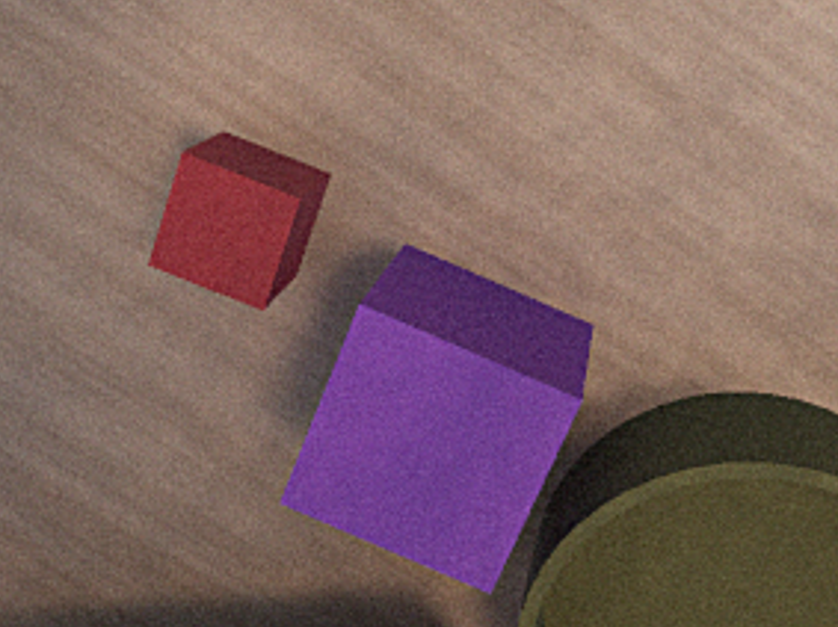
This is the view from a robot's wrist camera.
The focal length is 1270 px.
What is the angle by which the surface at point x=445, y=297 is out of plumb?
0°
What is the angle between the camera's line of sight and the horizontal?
69°
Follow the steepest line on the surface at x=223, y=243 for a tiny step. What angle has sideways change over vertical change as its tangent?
90°
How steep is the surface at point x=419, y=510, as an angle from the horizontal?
0°
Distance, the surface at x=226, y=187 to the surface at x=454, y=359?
4 centimeters
